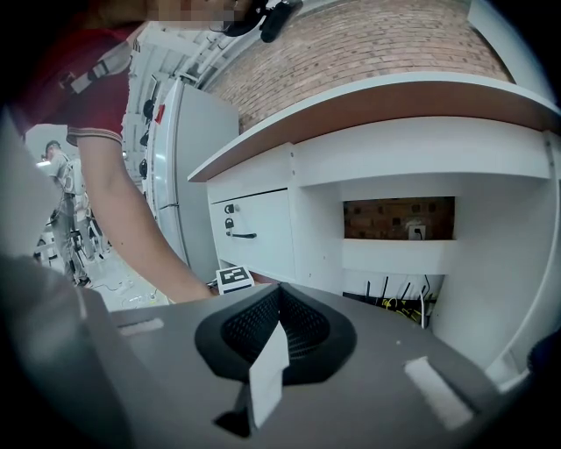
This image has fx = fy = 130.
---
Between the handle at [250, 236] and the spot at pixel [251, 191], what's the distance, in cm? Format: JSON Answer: {"result_cm": 9.9}
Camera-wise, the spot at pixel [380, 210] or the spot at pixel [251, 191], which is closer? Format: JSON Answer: {"result": "spot at pixel [251, 191]"}
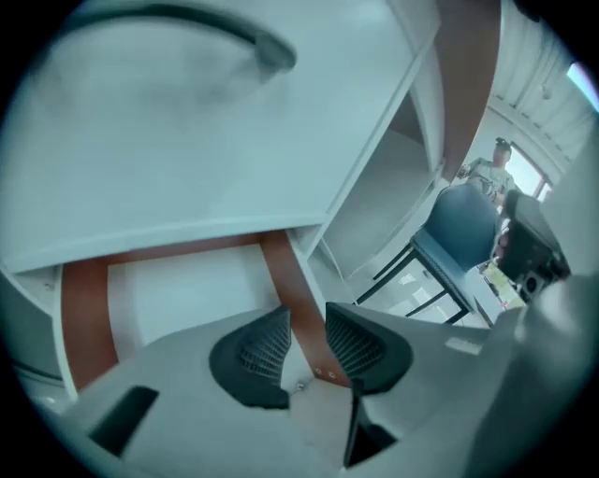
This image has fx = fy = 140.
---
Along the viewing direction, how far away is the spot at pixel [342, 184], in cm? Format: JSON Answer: {"result_cm": 13.3}
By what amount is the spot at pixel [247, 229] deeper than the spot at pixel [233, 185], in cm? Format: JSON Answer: {"result_cm": 3.2}
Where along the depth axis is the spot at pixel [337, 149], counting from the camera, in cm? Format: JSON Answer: {"result_cm": 9.7}
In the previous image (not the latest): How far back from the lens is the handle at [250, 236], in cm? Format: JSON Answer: {"result_cm": 29.1}
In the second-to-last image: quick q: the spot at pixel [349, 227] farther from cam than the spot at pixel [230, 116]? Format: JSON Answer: {"result": false}
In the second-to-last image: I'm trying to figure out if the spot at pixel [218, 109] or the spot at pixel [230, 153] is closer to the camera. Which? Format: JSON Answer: {"result": "spot at pixel [230, 153]"}
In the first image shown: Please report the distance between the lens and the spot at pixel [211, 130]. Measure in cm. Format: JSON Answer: {"result_cm": 72.4}
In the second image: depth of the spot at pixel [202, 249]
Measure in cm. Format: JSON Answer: {"result_cm": 20.0}
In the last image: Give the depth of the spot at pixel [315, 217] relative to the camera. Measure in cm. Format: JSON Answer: {"result_cm": 14.6}
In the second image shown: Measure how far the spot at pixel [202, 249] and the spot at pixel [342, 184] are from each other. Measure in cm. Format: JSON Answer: {"result_cm": 22.3}
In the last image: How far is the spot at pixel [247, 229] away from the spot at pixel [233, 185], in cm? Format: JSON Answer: {"result_cm": 4.1}
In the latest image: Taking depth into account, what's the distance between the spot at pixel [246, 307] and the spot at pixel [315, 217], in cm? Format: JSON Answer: {"result_cm": 18.0}
